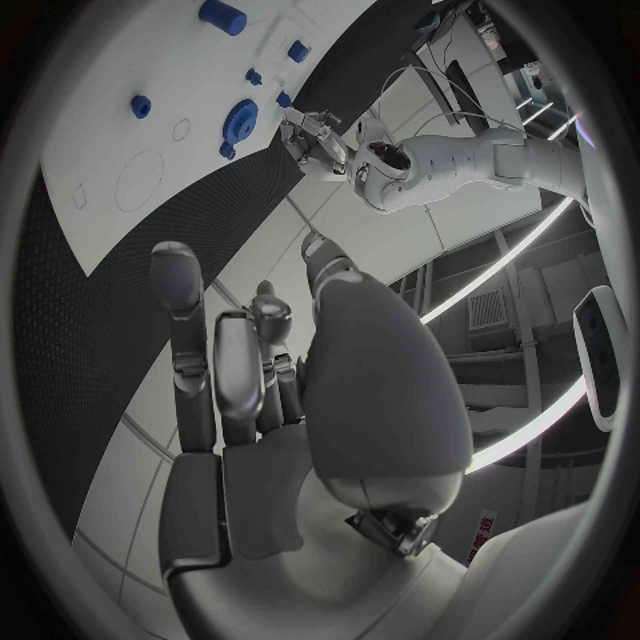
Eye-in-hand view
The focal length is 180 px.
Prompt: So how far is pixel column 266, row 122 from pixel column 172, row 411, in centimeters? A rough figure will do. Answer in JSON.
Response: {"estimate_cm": 151}

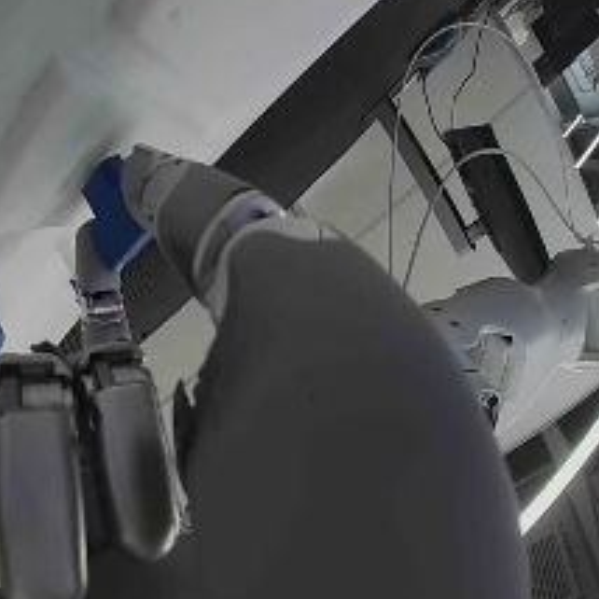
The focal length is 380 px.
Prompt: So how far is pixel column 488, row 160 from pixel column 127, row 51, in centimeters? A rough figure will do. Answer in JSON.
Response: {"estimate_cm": 62}

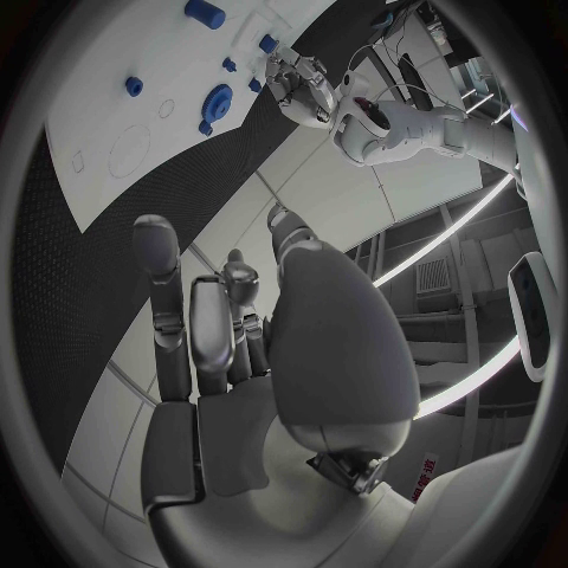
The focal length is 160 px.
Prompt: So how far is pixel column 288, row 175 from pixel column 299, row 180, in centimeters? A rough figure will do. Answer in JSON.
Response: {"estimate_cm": 14}

